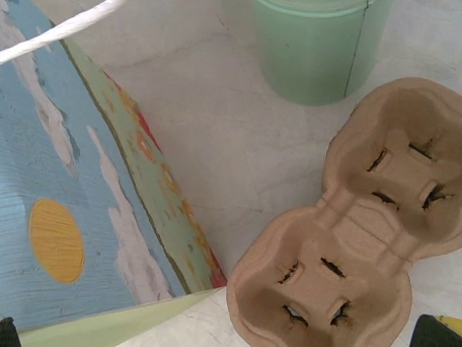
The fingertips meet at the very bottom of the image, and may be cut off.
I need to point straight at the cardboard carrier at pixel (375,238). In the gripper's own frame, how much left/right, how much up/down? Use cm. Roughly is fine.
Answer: Right by 10cm and down by 7cm
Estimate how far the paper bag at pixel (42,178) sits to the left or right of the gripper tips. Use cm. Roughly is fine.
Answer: Left by 6cm
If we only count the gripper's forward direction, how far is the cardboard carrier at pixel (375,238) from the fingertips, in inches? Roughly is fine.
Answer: 6in
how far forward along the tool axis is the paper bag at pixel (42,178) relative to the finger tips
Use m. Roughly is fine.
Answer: 0.06m
